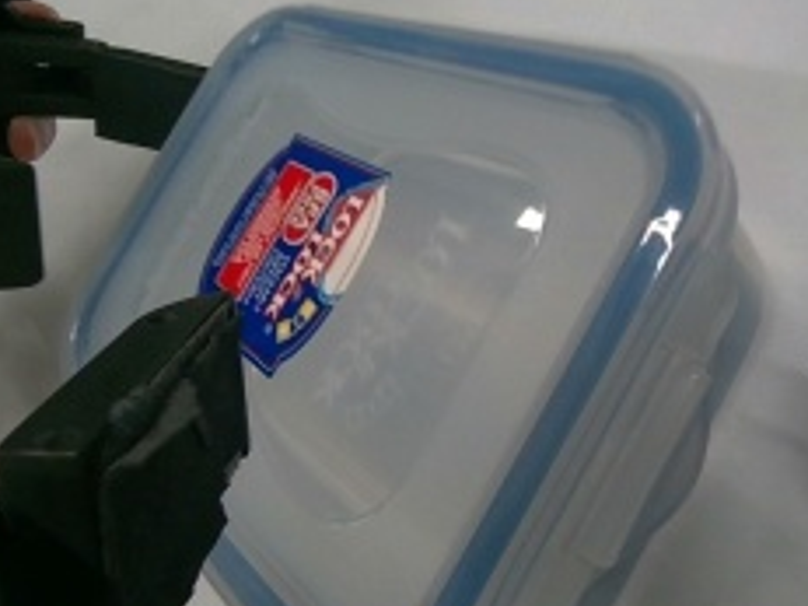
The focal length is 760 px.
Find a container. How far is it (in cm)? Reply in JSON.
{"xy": [431, 334], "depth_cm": 10.2}
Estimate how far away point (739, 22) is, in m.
0.154
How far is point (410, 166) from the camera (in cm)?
11.6
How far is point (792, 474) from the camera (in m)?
0.119
